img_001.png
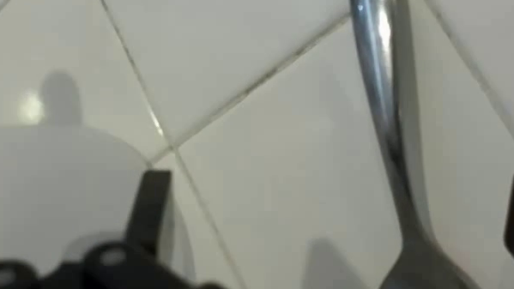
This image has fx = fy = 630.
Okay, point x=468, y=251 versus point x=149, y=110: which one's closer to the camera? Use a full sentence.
Between point x=468, y=251 and point x=149, y=110, the one that comes first in depth is point x=468, y=251.
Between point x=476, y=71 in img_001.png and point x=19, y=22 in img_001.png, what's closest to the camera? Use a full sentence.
The nearer to the camera, of point x=476, y=71 in img_001.png and point x=19, y=22 in img_001.png, is point x=476, y=71 in img_001.png.
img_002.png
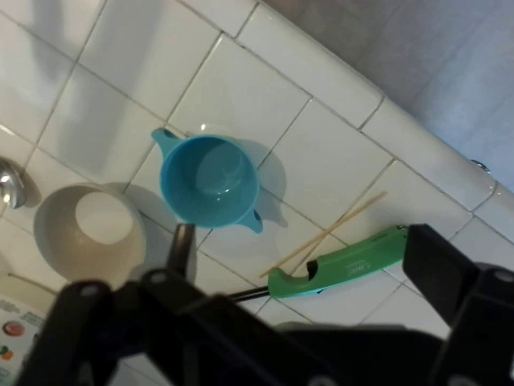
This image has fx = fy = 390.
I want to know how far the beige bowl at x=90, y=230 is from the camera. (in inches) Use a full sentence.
From where the picture was taken, the beige bowl at x=90, y=230 is about 18.4 inches away.
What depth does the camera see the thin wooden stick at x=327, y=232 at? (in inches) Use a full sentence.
From where the picture was taken, the thin wooden stick at x=327, y=232 is about 18.2 inches away.
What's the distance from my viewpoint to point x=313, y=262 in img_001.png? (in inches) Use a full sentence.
Relative to the camera, point x=313, y=262 in img_001.png sits at a depth of 8.7 inches.
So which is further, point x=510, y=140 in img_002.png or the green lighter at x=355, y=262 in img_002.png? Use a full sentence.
Between point x=510, y=140 in img_002.png and the green lighter at x=355, y=262 in img_002.png, the one lying at greater depth is point x=510, y=140 in img_002.png.
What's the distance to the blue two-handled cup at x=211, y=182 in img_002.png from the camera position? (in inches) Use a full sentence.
The estimated depth of the blue two-handled cup at x=211, y=182 in img_002.png from the camera is 17.3 inches.
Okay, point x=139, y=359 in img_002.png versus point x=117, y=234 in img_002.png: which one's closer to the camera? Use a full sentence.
The nearer to the camera, of point x=139, y=359 in img_002.png and point x=117, y=234 in img_002.png, is point x=117, y=234 in img_002.png.
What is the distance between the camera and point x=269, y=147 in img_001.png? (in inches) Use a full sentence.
In camera coordinates, point x=269, y=147 in img_001.png has a depth of 8.9 inches.
